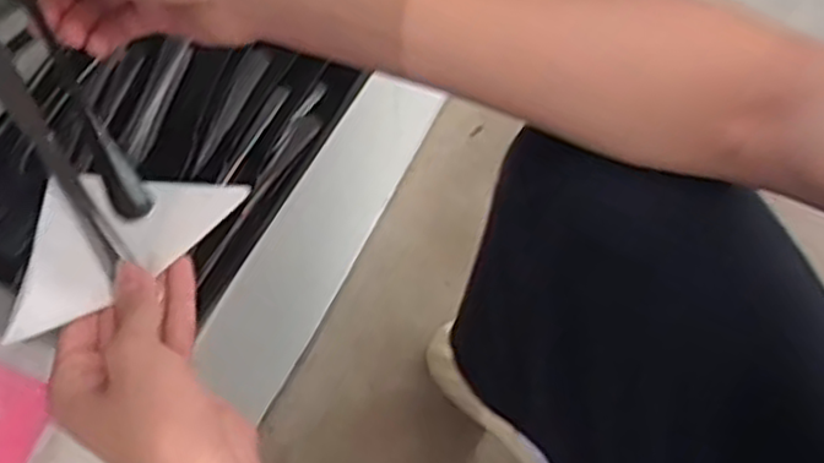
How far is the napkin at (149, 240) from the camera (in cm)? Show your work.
Edges: (2, 338), (249, 187)
Physical size ≈ 15.4 cm
Size in the image = √((249 − 2)² + (338 − 187)²) = 289 px
Focal length ≈ 810 px
Depth = focal length × physical size ÷ size in the image = 810 × 15.4 ÷ 289 = 43.2 cm
